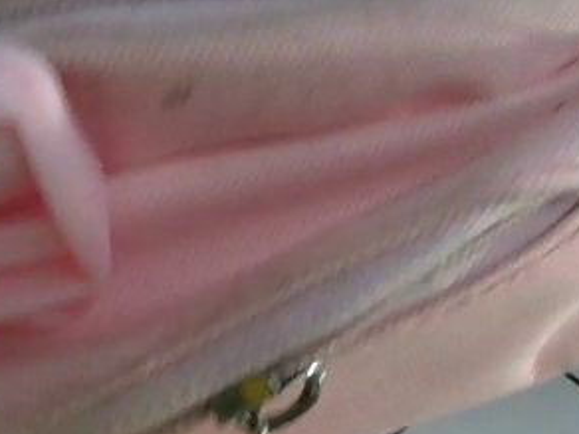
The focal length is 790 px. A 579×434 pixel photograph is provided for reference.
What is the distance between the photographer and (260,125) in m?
0.095

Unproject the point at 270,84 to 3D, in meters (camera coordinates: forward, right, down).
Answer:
(0.092, -0.002, -0.016)

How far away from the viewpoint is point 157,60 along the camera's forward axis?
3.49 inches

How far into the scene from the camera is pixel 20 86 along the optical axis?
84 millimetres

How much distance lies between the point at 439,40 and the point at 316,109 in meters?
0.017

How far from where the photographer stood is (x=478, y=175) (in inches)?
3.72

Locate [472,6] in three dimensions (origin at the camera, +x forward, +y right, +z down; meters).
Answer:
(0.095, 0.023, -0.026)

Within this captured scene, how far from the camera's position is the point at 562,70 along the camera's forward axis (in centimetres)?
9.9

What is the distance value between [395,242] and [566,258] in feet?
0.085

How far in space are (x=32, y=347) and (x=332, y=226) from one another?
3.8 centimetres

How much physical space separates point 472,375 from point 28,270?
0.060 metres

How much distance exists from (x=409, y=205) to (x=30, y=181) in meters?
0.043

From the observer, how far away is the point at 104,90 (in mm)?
89

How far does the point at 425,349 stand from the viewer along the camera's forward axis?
103 mm

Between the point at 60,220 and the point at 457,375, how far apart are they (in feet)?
0.185

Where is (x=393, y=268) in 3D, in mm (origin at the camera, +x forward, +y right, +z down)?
(92, 12, 6)

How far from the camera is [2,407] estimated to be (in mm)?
91

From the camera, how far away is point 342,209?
0.314 feet
